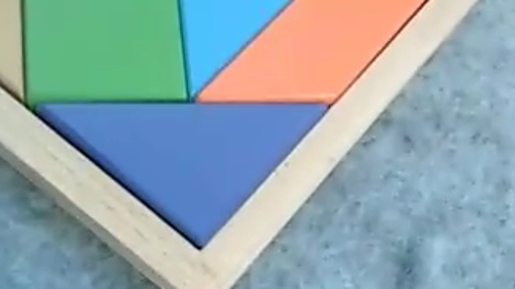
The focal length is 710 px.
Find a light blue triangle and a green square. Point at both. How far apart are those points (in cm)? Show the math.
Light blue triangle: pixel (226, 15), depth ~ 17.4 cm
Green square: pixel (100, 30), depth ~ 16.5 cm
Offset across the image ~ 2.9 cm
Depth offset = 17.4 - 16.5 = 0.9 cm
Distance = sqrt(offset across the image**2 + depth offset**2) = sqrt(2.9**2 + 0.9**2) = 3.0 cm
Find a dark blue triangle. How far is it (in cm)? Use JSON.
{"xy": [188, 155], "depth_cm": 16.1}
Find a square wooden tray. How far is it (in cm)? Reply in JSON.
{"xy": [236, 261], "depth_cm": 15.6}
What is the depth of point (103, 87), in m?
0.161
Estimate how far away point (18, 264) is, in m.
0.154
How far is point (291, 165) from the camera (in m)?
0.167
